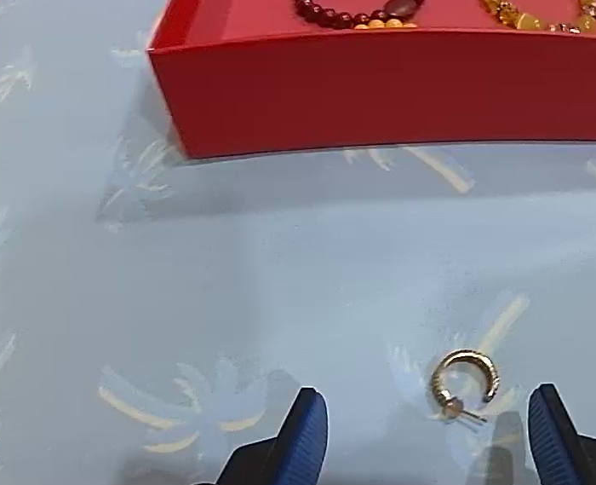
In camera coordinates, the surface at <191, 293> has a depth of 15.9 cm.
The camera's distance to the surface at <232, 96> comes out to 16.0 cm.
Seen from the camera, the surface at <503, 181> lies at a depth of 16.6 cm.
